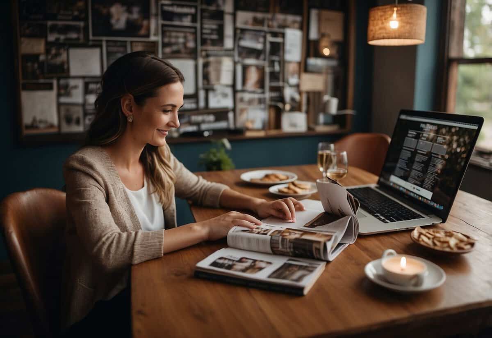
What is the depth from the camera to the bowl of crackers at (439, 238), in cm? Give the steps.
Edge pixels: (410, 236), (475, 245)
Physical size parallel to the image plane ≈ 17.2 cm
Size in the image = sqrt((475 - 410)^2 + (245 - 236)^2) = 66 px
Focal length ≈ 400 px
Depth = focal length * physical size / size in the image = 400 * 17.2 / 66 = 104.2 cm
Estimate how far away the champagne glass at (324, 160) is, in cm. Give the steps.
Edge pixels: (326, 142), (324, 177)
Physical size parallel to the image plane ≈ 16.1 cm
Size in the image = sqrt((326 - 324)^2 + (177 - 142)^2) = 35 px
Depth = focal length * physical size / size in the image = 400 * 16.1 / 35 = 184.0 cm
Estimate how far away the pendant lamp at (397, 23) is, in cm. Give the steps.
Edge pixels: (368, 23), (426, 23)
Physical size parallel to the image plane ≈ 26.1 cm
Size in the image = 426 - 368 = 58 px
Depth = focal length * physical size / size in the image = 400 * 26.1 / 58 = 180.0 cm
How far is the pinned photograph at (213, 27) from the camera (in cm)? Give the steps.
Edge pixels: (212, 9), (212, 46)
Physical size parallel to the image plane ≈ 29.2 cm
Size in the image = 46 - 9 = 37 px
Depth = focal length * physical size / size in the image = 400 * 29.2 / 37 = 315.7 cm
